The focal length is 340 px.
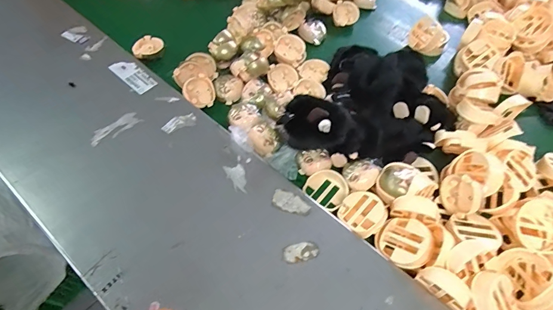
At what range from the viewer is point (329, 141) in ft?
1.447

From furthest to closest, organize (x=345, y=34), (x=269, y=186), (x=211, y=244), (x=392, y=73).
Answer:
(x=345, y=34), (x=392, y=73), (x=269, y=186), (x=211, y=244)

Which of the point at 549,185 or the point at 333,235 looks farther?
the point at 549,185

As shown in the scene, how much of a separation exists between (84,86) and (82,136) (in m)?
0.089

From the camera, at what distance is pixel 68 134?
0.458 m

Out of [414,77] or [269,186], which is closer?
[269,186]

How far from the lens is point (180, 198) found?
42.0 cm

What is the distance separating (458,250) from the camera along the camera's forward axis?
1.205ft

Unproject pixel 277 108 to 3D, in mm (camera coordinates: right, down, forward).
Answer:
(2, -69, 511)

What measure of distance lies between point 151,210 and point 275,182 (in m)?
0.152

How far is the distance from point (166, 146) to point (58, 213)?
0.148 meters

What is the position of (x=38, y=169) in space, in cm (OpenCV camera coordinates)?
(-30.2, 1.9, 43.7)

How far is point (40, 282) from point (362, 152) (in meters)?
0.641

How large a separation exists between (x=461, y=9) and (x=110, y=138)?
665mm

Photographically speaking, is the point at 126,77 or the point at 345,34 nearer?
the point at 126,77

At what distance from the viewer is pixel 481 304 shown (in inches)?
13.56

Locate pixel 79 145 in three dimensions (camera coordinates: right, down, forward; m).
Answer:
(-0.259, -0.013, 0.453)

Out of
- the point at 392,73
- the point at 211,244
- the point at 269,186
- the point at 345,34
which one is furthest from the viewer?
the point at 345,34

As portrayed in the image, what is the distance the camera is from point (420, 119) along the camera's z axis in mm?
486

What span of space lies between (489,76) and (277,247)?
15.24 inches

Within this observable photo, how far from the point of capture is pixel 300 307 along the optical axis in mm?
362

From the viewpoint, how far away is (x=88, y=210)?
0.410 m

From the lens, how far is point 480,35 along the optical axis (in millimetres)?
566
